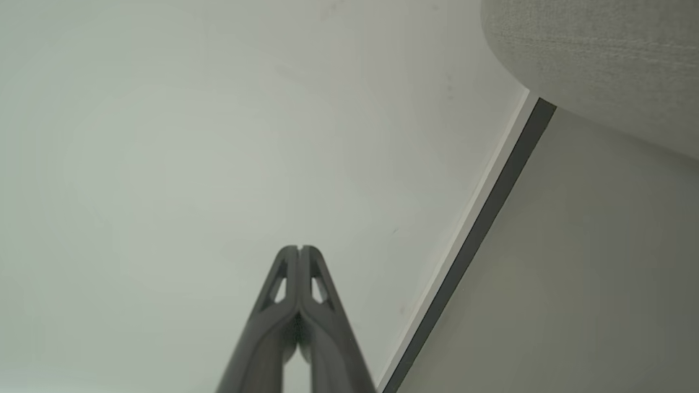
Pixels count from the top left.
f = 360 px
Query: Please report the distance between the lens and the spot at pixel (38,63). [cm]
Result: Around 50 cm.
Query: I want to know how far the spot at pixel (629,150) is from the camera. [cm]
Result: Estimated at 55 cm.
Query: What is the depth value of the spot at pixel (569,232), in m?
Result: The depth is 0.61 m.
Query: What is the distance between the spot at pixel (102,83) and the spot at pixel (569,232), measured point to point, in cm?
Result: I get 79 cm.
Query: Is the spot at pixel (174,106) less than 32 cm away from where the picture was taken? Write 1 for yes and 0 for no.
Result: 0
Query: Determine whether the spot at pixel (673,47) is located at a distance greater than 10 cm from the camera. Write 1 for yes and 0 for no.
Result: 1
